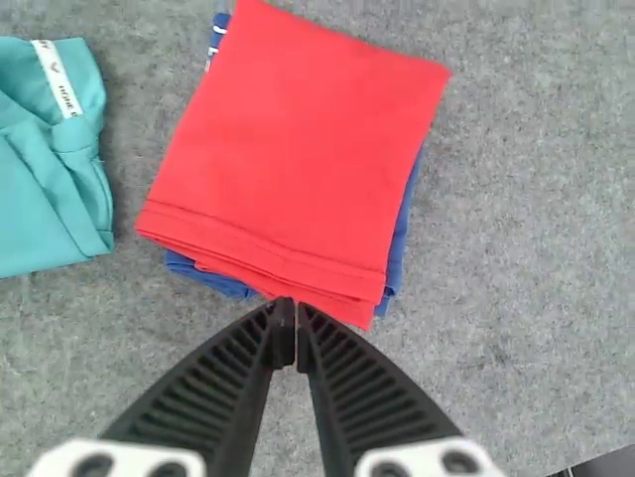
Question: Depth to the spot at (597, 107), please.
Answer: The spot at (597, 107) sits about 14.1 inches away.

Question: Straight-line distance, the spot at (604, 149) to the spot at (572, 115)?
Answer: Approximately 1.5 inches.

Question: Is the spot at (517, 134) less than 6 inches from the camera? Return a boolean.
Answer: False

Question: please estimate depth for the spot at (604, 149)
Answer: Its depth is about 14.2 inches.

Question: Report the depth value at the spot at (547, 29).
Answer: Looks like 13.8 inches.

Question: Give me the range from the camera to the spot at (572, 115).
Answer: It's 13.9 inches away.

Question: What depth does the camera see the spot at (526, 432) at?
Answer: Maybe 13.2 inches.

